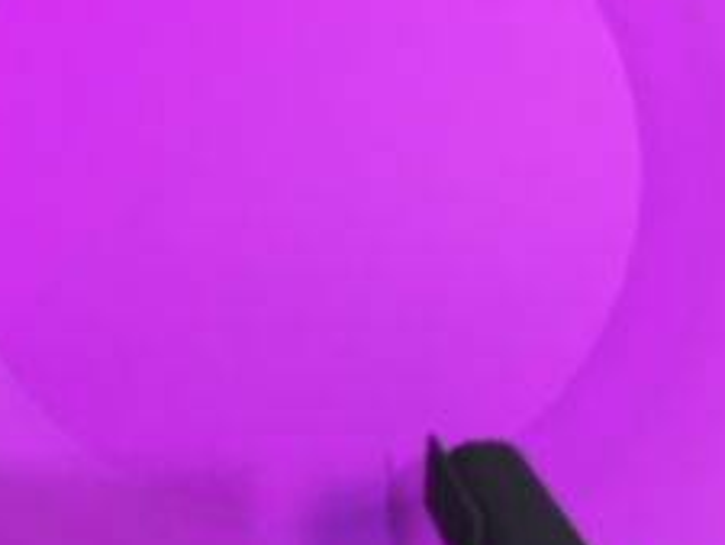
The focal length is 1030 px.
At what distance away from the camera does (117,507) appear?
17.1cm

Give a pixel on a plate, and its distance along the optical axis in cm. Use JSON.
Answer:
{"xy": [314, 195], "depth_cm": 18.0}

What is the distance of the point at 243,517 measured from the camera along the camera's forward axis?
175 mm

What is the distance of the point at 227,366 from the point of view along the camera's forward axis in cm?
17.6

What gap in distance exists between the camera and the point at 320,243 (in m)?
0.179

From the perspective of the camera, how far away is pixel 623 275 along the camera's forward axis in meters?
0.184
